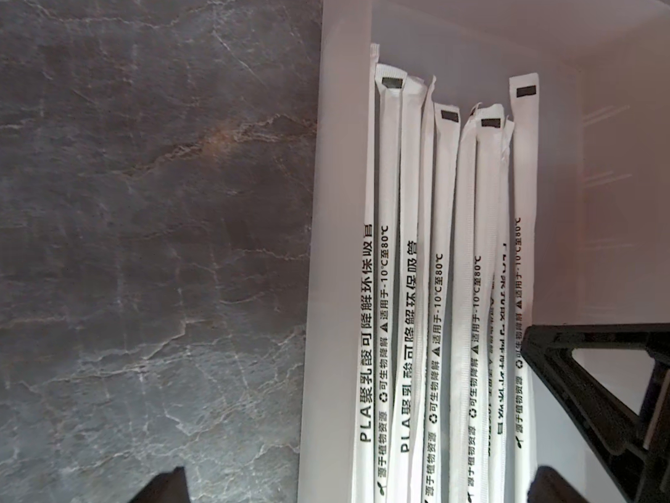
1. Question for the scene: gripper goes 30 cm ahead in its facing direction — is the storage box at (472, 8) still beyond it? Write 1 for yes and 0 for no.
0
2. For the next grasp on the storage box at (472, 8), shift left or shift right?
right
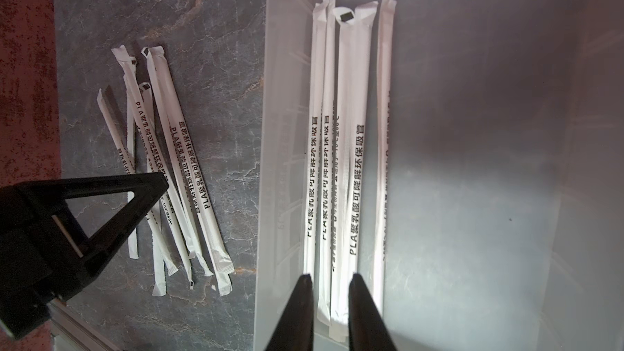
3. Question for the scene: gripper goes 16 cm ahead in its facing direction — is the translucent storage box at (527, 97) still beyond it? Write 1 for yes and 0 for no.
0
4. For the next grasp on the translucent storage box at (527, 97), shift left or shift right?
right
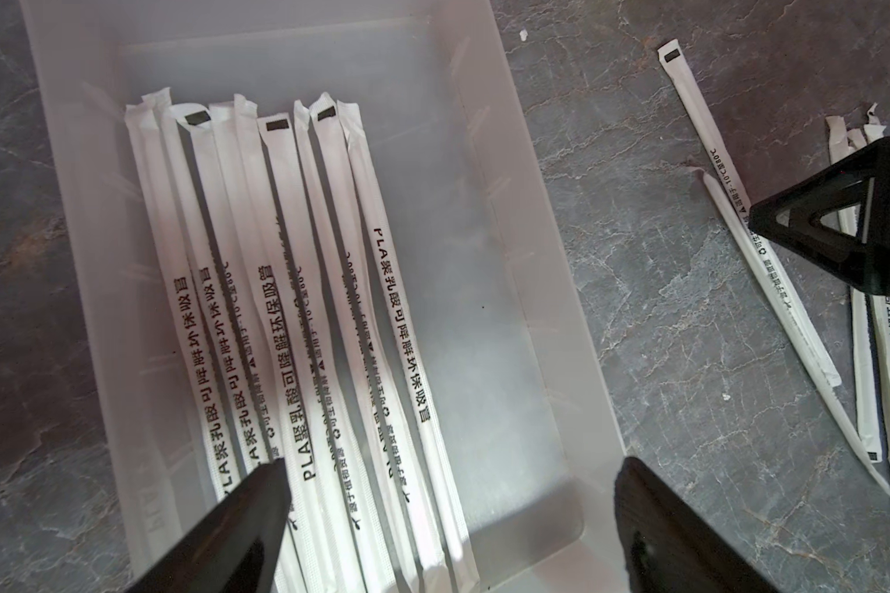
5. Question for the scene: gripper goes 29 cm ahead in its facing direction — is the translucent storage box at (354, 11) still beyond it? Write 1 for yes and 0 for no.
0
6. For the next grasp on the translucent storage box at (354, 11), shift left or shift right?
left
